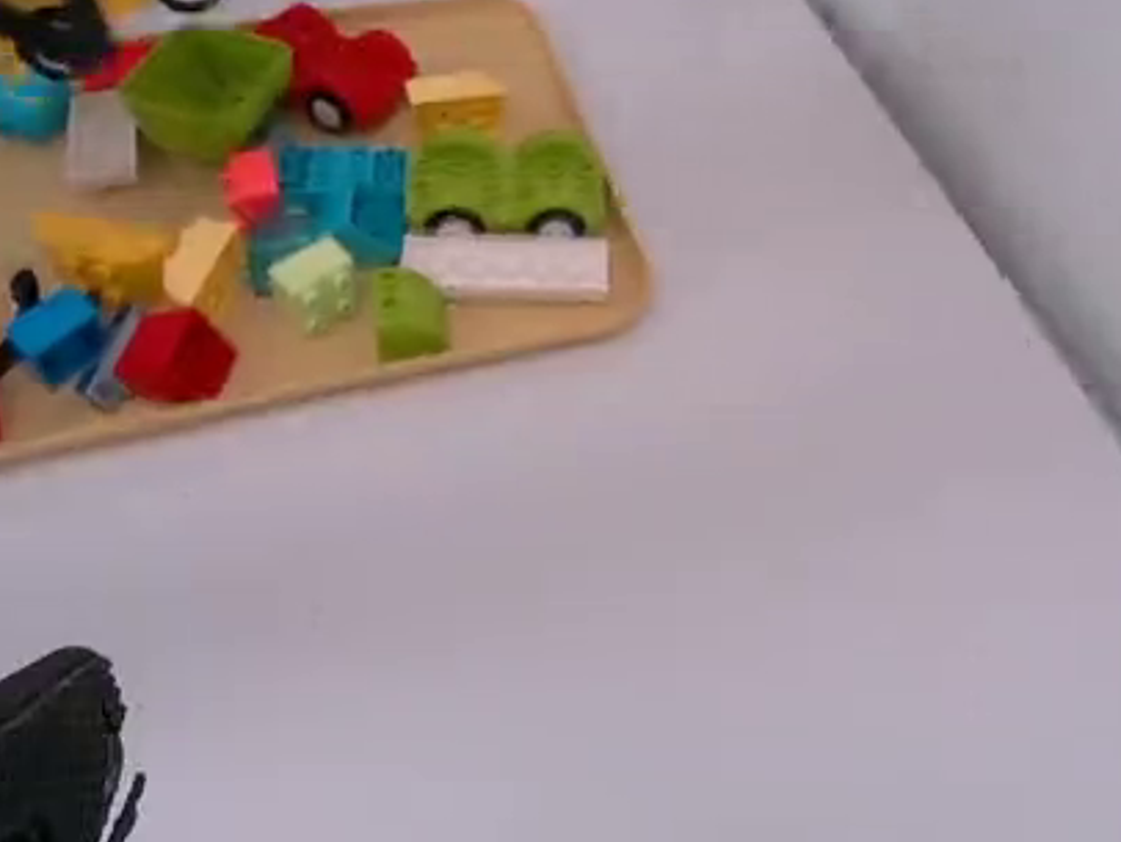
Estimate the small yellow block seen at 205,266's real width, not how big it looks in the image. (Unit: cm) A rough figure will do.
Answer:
3 cm
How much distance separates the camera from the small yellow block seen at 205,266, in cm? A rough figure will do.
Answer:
47 cm
